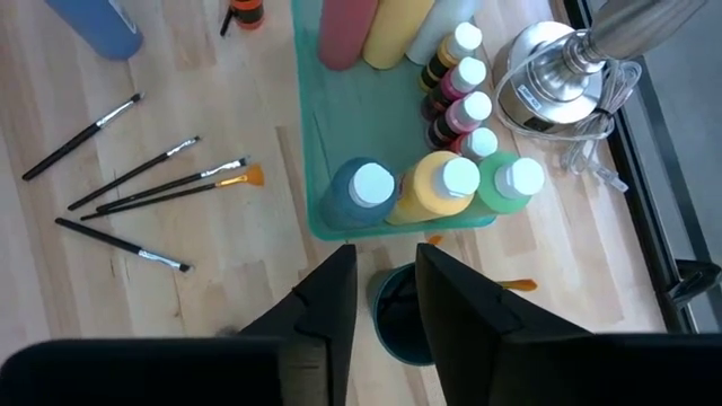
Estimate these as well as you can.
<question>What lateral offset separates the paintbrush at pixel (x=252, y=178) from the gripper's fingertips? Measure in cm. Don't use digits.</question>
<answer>left by twelve centimetres</answer>
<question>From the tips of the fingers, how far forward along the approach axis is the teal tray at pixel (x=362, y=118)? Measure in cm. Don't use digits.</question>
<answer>thirty-three centimetres</answer>
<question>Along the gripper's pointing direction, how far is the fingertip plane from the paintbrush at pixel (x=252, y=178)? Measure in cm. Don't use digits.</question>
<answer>twenty-seven centimetres</answer>
